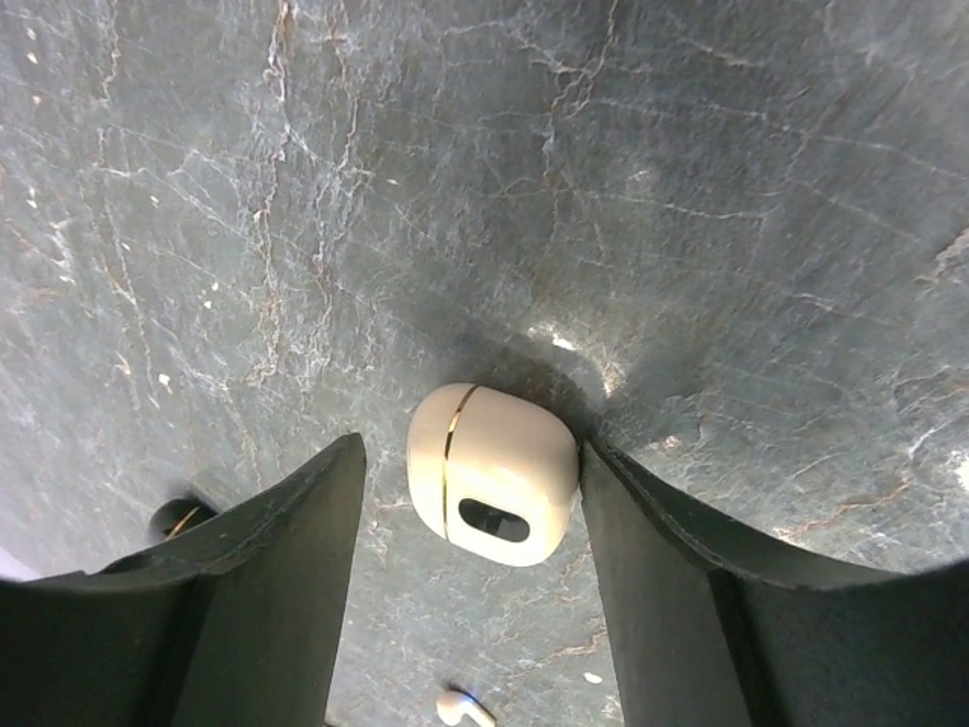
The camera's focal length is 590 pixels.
Input: Looking at this image, would you say the cream charging case located at [492, 461] sits more than 0.027 m from the gripper's fingertips in a direct line?
A) No B) Yes
Output: A
Input: In screen terms, is the cream charging case located at [492, 461] up or down from the curved cream-white earbud?
A) down B) up
Output: B
Input: In this image, should the gripper shift left or right to widen the gap between itself and the curved cream-white earbud?
A) left B) right
Output: B
